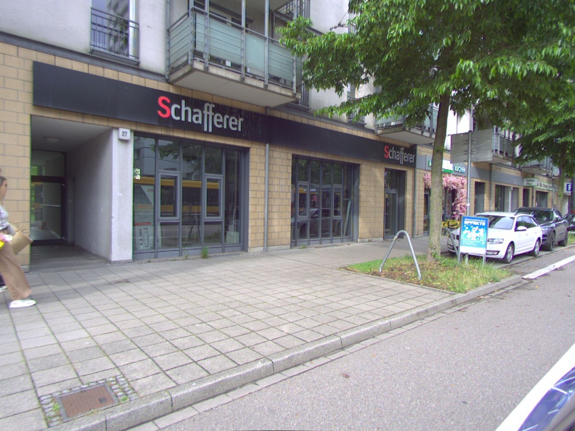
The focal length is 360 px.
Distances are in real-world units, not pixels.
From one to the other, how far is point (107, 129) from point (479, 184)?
21928 mm

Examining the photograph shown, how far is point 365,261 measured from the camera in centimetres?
911

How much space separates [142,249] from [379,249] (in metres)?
7.28

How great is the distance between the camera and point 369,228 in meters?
14.3

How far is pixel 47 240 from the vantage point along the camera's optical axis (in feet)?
37.5

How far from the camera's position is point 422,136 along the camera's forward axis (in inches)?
584

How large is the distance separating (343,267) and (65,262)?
252 inches

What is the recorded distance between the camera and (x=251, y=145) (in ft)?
33.6

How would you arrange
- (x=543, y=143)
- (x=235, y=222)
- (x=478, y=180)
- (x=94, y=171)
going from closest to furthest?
(x=94, y=171) → (x=235, y=222) → (x=543, y=143) → (x=478, y=180)

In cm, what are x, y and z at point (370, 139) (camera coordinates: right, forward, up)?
(319, 1381, 280)

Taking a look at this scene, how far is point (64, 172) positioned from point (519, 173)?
28.5 meters

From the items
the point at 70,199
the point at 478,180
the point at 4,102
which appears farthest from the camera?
the point at 478,180

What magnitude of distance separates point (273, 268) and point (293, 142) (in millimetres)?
4603

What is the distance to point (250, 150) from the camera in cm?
1032

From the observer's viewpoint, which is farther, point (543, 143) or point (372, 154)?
point (543, 143)

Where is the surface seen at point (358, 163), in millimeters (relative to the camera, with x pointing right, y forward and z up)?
(2789, 14030, 1950)

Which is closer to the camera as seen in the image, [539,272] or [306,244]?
[539,272]

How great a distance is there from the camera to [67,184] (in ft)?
37.7

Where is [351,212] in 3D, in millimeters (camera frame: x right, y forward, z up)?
(2526, 14145, 100)

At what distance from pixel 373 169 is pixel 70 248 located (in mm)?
11004

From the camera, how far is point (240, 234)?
10.7 metres

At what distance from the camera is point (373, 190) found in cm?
1440

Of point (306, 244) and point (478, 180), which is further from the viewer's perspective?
point (478, 180)
